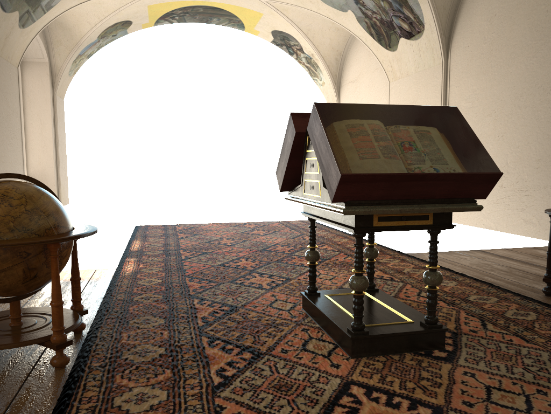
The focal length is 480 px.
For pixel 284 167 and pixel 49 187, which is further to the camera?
pixel 49 187

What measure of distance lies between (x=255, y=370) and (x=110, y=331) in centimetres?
158

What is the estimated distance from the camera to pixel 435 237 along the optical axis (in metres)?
3.75

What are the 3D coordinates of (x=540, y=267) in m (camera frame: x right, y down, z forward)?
(3.89, 0.74, 7.00)

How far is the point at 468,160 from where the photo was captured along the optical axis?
3500 millimetres

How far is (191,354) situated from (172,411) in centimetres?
88

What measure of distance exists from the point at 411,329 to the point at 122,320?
2.66 meters

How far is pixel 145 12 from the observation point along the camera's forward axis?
17583 millimetres

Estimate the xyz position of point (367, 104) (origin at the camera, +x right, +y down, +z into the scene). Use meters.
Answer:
(0.73, -0.88, 3.78)

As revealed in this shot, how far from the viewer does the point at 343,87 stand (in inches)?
777

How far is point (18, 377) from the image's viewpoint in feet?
11.2

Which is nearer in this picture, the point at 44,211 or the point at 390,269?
the point at 44,211

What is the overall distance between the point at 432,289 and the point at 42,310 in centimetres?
331

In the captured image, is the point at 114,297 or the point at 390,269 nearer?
the point at 114,297

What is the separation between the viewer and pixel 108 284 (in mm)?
6084

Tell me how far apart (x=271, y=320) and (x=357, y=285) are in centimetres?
124

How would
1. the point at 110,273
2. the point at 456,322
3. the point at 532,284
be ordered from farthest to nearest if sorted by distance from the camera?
the point at 110,273, the point at 532,284, the point at 456,322

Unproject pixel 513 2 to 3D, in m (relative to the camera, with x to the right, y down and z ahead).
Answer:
(5.07, -4.56, 10.18)

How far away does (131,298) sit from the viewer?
5313mm

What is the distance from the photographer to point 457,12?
39.6ft

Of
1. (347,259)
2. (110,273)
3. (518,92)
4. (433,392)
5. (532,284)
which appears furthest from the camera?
(518,92)

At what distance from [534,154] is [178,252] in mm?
7341

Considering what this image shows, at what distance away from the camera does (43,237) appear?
3.43 m
